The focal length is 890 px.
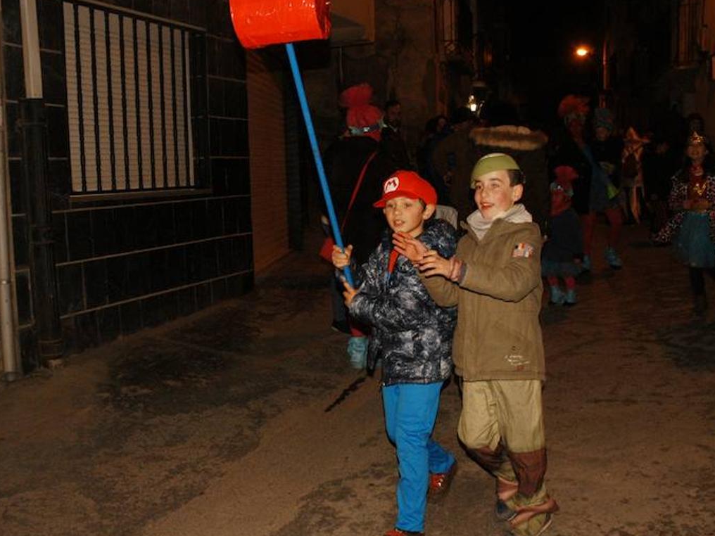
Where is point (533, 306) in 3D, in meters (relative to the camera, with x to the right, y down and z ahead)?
(0.68, 0.15, 3.43)

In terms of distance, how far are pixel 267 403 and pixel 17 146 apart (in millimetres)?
2400

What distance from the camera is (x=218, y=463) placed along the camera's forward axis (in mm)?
4655

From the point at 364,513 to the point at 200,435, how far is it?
4.74 feet

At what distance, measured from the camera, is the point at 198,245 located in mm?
8061

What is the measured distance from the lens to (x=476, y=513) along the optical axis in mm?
3878

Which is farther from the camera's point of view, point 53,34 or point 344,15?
point 344,15

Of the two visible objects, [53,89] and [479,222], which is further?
[53,89]

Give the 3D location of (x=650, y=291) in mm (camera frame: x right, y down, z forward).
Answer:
(2838, 229, 8487)

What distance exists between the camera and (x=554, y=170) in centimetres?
826

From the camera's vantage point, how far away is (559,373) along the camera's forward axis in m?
5.96

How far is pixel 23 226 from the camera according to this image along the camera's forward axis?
19.9 feet

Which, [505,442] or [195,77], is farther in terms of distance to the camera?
[195,77]

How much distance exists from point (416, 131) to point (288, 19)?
1412cm

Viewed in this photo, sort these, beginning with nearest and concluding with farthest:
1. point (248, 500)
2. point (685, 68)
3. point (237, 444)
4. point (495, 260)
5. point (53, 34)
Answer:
point (495, 260), point (248, 500), point (237, 444), point (53, 34), point (685, 68)

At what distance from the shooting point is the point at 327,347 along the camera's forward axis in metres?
6.85

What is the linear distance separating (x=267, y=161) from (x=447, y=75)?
9.70 metres

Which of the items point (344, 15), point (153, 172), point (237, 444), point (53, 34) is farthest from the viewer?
point (344, 15)

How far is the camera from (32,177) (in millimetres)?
6037

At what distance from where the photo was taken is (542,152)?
621cm

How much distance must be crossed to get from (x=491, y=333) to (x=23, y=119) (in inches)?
155

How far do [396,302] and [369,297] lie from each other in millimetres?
120

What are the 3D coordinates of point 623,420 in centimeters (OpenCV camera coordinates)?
(149, 86, 494)
